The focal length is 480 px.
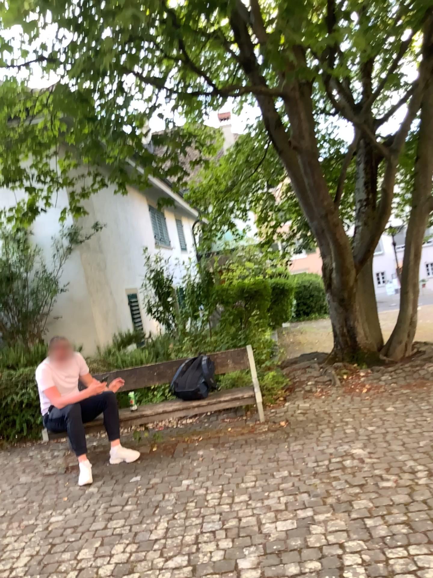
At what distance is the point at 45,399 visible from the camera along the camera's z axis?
162 inches

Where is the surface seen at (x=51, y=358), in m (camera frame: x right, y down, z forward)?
(-1.41, 0.66, 4.15)

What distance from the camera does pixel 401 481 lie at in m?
3.03

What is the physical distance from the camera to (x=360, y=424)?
426 cm

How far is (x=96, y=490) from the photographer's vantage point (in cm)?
372

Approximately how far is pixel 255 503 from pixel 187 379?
1.73 metres

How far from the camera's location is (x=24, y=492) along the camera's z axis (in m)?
3.97

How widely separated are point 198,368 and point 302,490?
1.80m

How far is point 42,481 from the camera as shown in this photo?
13.7ft

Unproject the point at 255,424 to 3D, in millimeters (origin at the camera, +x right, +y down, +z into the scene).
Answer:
(398, 1428, 4836)

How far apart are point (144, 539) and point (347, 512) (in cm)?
118

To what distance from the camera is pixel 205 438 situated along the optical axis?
4.70m

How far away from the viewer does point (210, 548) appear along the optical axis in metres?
2.56

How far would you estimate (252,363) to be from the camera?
4.69 meters

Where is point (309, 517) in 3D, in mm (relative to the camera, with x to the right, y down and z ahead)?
(534, 1337, 2740)
